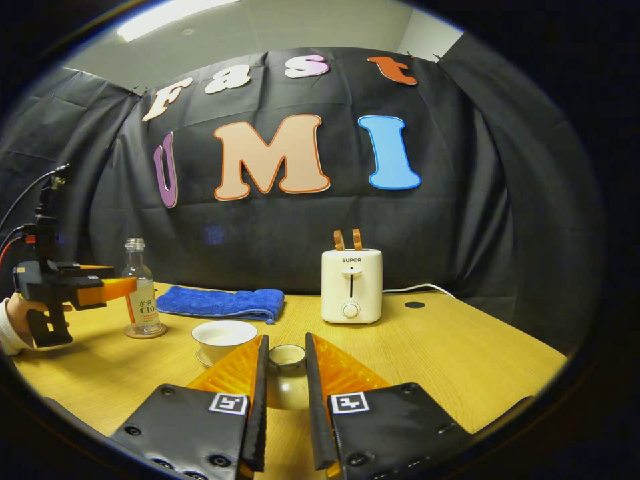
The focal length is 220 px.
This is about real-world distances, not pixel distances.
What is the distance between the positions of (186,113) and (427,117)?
42.21 inches

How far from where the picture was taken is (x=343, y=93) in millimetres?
640

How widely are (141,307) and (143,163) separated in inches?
36.94

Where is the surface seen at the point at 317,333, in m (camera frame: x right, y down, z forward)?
(-0.001, 0.209, 0.385)

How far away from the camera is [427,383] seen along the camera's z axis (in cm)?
17.8

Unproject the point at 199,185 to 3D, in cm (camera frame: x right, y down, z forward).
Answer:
(-44.3, -23.8, 68.3)

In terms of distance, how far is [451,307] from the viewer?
0.46 m

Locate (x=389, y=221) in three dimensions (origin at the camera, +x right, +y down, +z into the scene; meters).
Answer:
(0.214, -0.063, 0.624)

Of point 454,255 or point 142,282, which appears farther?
point 454,255

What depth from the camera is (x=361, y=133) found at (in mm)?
628

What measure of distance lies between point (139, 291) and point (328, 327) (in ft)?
1.26

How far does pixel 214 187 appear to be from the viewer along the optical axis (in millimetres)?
676

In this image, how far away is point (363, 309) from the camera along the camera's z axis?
403 mm

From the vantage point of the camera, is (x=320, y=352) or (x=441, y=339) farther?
(x=441, y=339)

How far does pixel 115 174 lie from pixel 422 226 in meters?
1.51

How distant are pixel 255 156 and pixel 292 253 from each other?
1.303 ft

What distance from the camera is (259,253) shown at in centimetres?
68.4

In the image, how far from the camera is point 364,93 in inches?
24.66

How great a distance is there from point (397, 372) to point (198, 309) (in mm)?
445

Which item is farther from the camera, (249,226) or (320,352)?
(249,226)

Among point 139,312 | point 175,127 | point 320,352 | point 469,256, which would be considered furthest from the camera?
point 175,127

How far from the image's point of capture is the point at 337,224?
2.140 feet

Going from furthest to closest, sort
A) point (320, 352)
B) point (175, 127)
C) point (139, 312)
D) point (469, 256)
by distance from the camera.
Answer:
point (175, 127), point (469, 256), point (139, 312), point (320, 352)
